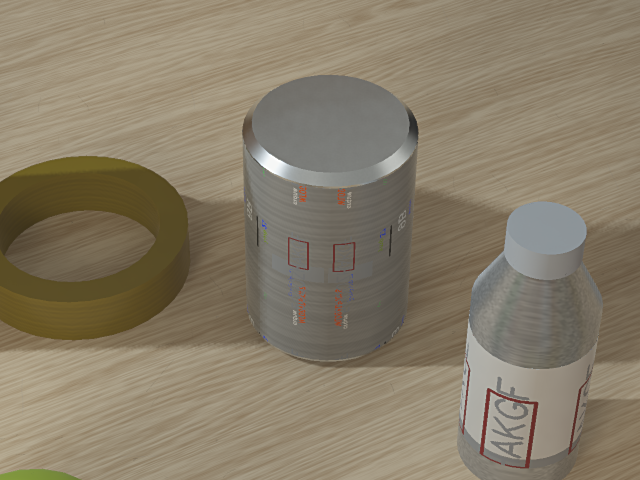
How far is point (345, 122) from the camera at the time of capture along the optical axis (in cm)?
70.5

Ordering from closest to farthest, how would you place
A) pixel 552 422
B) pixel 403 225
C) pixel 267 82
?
pixel 552 422 → pixel 403 225 → pixel 267 82

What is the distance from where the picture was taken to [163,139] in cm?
87.0

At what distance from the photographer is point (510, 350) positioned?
0.65 meters

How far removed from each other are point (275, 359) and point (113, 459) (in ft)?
0.29

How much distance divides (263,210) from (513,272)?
119 mm

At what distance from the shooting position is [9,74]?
91.0cm

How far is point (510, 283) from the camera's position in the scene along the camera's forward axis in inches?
25.26

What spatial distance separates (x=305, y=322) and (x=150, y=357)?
75 millimetres

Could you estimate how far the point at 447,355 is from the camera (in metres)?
0.76

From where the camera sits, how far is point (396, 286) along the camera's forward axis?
0.74 meters

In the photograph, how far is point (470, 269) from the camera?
80.0cm

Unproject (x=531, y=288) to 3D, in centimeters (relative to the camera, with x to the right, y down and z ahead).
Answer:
(8.0, 1.8, 63.7)

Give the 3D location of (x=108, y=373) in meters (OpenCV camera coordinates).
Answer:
(-0.094, 0.059, 0.747)

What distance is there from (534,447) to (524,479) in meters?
0.02

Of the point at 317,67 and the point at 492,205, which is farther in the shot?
the point at 317,67

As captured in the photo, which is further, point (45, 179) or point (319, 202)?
point (45, 179)
